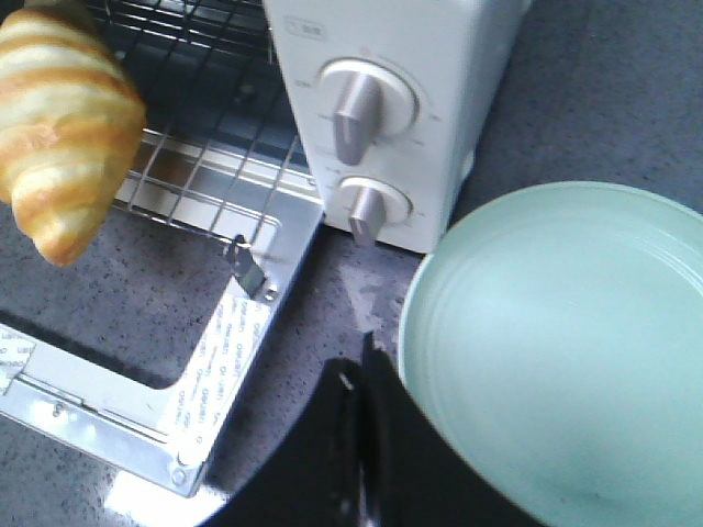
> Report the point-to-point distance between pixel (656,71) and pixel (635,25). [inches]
1.6
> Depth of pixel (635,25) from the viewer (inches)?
14.9
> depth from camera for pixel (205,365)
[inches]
10.7
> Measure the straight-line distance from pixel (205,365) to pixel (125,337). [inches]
3.0
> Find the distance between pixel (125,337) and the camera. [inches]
12.6
